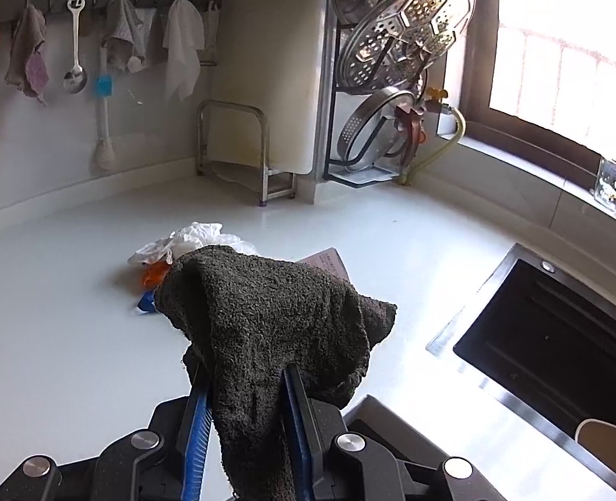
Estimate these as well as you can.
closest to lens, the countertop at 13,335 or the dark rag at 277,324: dark rag
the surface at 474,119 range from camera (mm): 830
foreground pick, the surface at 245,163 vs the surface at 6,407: surface at 6,407
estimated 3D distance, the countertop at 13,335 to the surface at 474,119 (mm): 1033
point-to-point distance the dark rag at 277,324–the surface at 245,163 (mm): 557
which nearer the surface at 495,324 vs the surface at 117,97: surface at 117,97
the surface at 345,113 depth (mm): 607
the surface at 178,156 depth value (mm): 698
